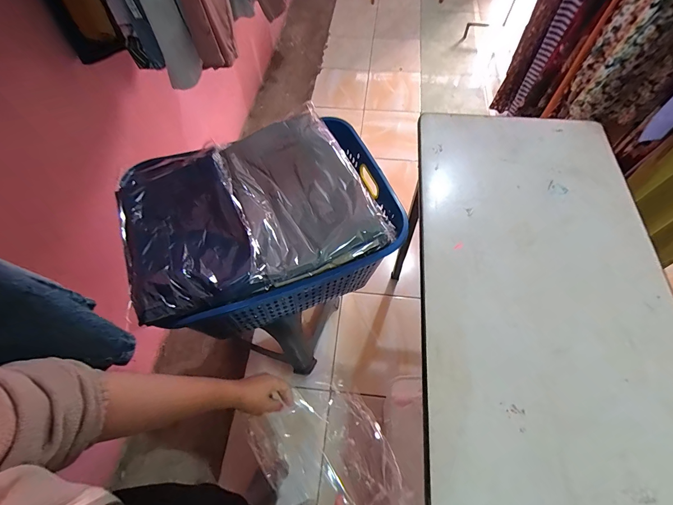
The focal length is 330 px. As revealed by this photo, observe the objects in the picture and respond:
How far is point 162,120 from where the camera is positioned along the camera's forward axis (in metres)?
1.060

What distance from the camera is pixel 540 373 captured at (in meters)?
0.538

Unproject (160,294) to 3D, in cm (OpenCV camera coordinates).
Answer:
(-29.8, 7.1, 55.0)

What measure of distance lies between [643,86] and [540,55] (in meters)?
0.464

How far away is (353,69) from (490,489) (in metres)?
2.167

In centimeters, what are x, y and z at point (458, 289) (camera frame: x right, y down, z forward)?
(23.1, 6.9, 61.5)

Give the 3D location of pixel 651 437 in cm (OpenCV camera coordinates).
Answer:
(45.9, 26.9, 47.4)

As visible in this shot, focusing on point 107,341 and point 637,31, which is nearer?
point 107,341

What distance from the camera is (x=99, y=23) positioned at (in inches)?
27.09

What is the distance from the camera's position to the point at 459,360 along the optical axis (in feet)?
1.815

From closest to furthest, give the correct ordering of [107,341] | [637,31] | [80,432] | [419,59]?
[80,432]
[107,341]
[637,31]
[419,59]

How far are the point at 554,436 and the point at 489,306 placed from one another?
8.40 inches

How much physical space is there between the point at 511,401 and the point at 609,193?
0.495 meters

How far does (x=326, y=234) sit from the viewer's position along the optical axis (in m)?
0.611

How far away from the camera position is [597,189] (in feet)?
2.273

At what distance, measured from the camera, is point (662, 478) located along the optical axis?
17.93 inches

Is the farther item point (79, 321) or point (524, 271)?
point (524, 271)

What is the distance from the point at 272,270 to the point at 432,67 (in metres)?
1.973

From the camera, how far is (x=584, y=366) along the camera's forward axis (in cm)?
53.4

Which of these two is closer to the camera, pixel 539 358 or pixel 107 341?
pixel 107 341

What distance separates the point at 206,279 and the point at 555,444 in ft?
2.010

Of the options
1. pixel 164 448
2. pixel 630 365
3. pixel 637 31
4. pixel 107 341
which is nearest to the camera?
pixel 107 341

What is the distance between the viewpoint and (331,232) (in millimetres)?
611
